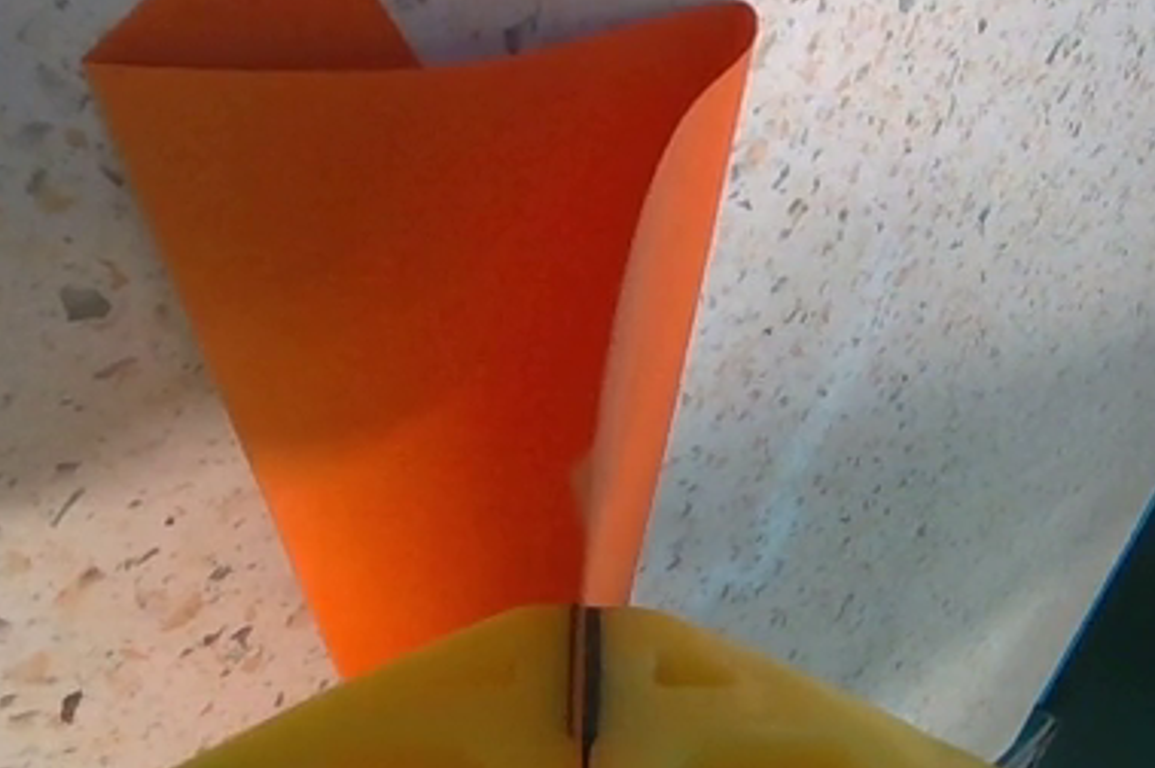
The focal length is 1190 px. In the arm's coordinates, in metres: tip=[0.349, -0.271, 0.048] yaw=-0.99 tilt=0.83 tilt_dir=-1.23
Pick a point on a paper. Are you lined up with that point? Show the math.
Paper: at (452, 297)
Spot straight below the gripper: (329, 453)
Gap right in the picture ≈ 0.015 m
Gap up in the picture ≈ 0.010 m
Picture right, in the arm's axes = (cos(yaw), sin(yaw)) = (cos(-0.99), sin(-0.99)) = (0.549, -0.836)
Picture up, in the arm's axes = (-sin(yaw), cos(yaw)) = (0.836, 0.549)
Move = gap right * picture right + gap up * picture up = 0.015 * (0.549, -0.836) + 0.010 * (0.836, 0.549) = (0.017, -0.007) m
Target = tip + move = (0.349, -0.271) + (0.017, -0.007) = (0.366, -0.278) m
Length of the move = sqrt(0.017^2 + (-0.007)^2) = 0.018 m
Lined up (within 0.02 m)? 0.018 < 0.02, so yes
